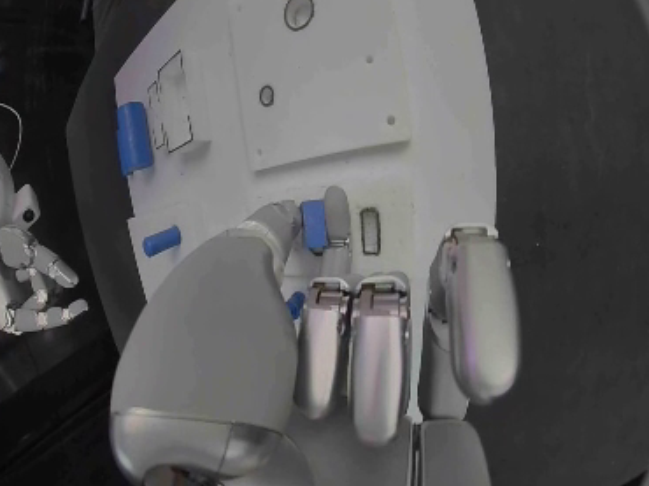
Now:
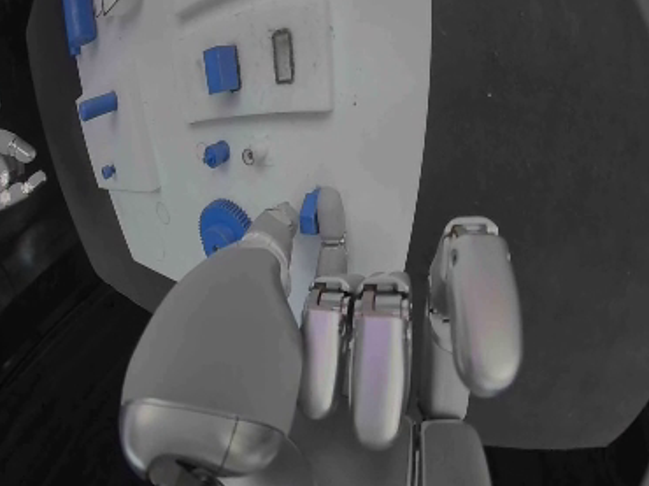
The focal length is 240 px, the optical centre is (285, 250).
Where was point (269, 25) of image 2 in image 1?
[357, 202]
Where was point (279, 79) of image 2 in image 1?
[366, 251]
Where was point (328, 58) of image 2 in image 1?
[412, 235]
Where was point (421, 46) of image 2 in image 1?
[487, 217]
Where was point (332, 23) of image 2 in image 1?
[413, 200]
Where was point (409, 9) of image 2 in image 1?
[478, 185]
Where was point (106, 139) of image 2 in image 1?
[164, 268]
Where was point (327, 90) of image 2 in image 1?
[410, 263]
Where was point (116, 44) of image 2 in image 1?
[177, 179]
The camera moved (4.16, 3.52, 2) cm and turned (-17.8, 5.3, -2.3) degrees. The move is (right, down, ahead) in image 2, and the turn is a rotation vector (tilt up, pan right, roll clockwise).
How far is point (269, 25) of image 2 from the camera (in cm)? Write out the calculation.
Match in image 1: (357, 202)
Lens distortion: too large to triangulate
Estimated depth: about 11.0 cm
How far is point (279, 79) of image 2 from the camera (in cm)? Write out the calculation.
Match in image 1: (366, 251)
Lens distortion: too large to triangulate
Estimated depth: about 12.3 cm
